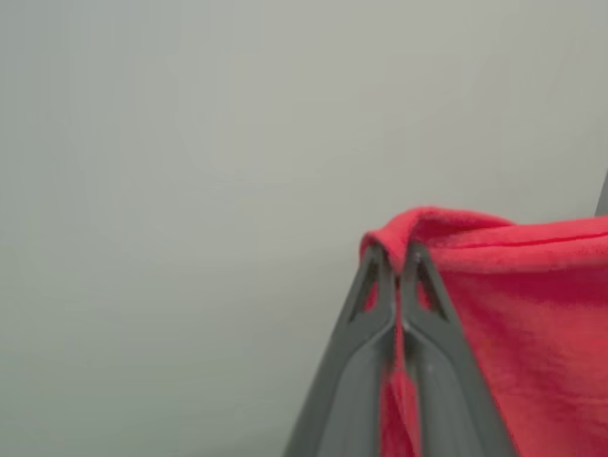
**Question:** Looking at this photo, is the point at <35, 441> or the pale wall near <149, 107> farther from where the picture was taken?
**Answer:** The point at <35, 441>

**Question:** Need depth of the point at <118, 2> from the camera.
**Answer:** Roughly 28.9 centimeters

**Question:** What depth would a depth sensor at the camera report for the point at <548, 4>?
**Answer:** Roughly 31.9 centimeters

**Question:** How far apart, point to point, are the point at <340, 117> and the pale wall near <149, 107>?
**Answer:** Roughly 13.5 centimeters

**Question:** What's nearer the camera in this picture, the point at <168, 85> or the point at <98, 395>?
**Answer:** The point at <168, 85>

